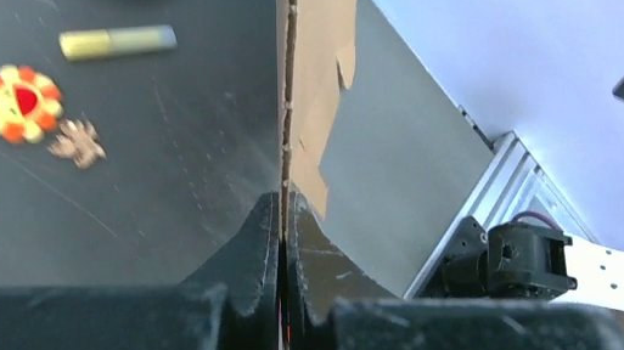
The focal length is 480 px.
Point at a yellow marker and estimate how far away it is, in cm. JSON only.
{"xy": [84, 45], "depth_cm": 46.8}
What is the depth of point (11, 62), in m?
0.440
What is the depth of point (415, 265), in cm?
58.8
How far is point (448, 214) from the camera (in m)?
0.648
